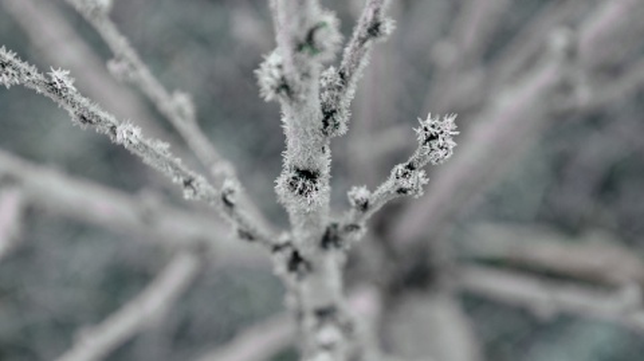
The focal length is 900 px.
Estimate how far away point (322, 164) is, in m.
0.14
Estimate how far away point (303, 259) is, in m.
0.18
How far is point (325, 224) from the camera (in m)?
0.16
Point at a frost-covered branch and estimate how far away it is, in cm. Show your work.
Position in the image: (400, 177)
Opposite edges: (332, 243), (455, 118)
Size in the image = √((455 − 332)² + (243 − 118)²) = 175 px
True size ≈ 2.8 cm
Distance = focal length × true size / size in the image = 900 × 2.8 / 175 = 14.4 cm
